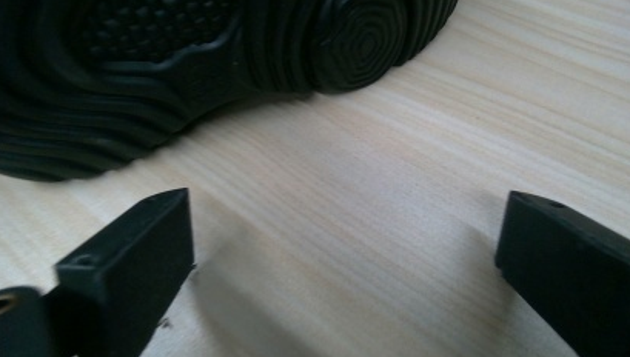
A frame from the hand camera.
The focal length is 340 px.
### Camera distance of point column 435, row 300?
~10 centimetres

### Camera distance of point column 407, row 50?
~12 centimetres

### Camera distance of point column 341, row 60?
~11 centimetres

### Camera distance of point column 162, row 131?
~11 centimetres

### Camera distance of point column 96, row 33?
~8 centimetres

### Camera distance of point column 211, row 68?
~9 centimetres

